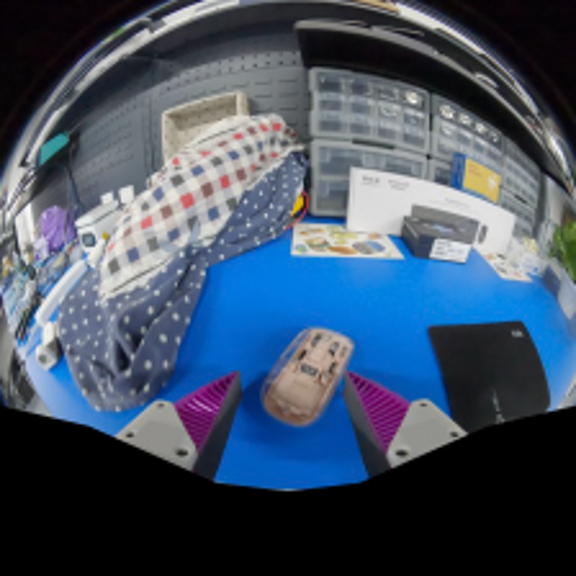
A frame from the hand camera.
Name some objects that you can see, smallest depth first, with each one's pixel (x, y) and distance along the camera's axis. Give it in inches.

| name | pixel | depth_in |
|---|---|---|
| polka dot checkered cloth | [119, 345] | 7.8 |
| small black box | [448, 237] | 14.3 |
| white cardboard box | [379, 201] | 16.8 |
| printed paper card | [309, 240] | 17.3 |
| clear plastic drawer cabinet | [330, 160] | 17.5 |
| beige woven basket | [181, 124] | 20.0 |

